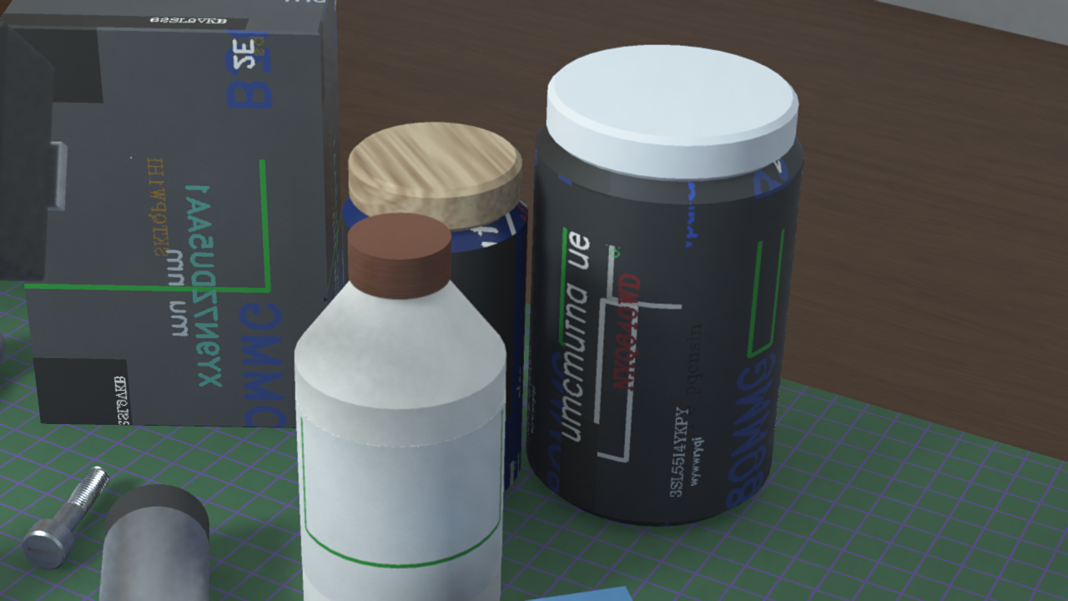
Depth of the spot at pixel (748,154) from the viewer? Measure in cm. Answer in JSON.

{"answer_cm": 57.9}

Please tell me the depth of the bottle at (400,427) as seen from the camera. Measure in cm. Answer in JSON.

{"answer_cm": 53.9}

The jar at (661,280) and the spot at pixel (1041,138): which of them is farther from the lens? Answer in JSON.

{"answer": "spot at pixel (1041,138)"}

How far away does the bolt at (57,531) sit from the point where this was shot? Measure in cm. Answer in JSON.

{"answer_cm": 60.8}

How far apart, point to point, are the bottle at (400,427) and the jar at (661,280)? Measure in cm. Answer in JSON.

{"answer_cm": 10.2}

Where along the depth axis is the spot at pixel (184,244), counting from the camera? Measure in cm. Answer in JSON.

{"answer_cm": 65.2}

